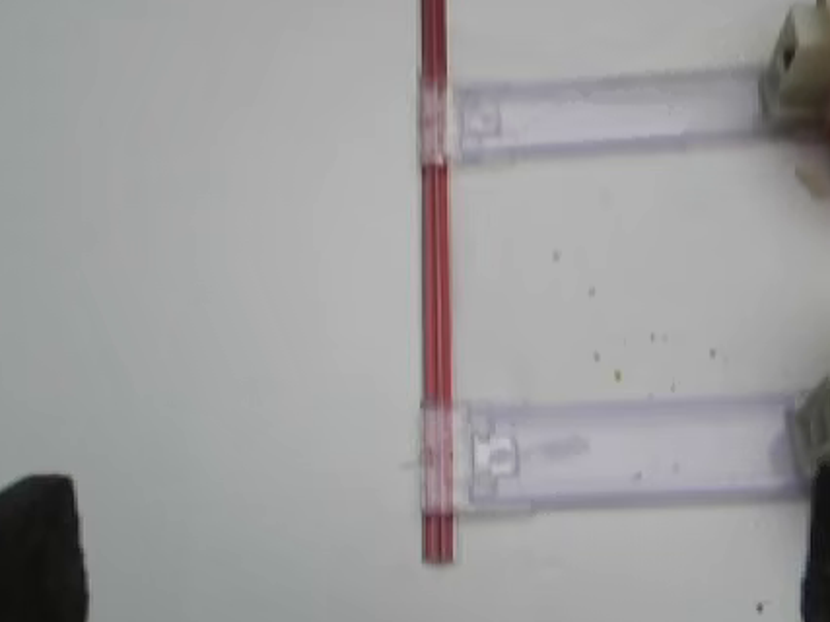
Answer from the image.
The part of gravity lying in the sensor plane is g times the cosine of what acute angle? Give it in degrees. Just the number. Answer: 64
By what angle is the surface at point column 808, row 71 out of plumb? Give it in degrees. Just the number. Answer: 4
